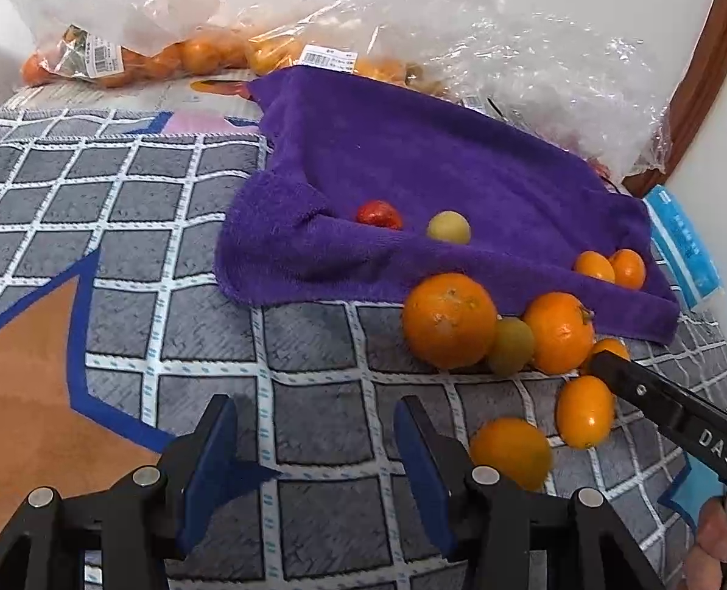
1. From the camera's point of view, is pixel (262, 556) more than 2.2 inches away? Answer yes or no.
yes
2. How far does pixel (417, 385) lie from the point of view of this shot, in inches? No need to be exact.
6 inches
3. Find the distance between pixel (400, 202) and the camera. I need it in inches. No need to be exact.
9 inches
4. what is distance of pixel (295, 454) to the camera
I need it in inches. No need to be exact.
5 inches
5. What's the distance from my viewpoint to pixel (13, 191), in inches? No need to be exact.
6 inches
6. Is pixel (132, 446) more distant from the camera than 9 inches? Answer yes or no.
no
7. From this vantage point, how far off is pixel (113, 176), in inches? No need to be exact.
7 inches
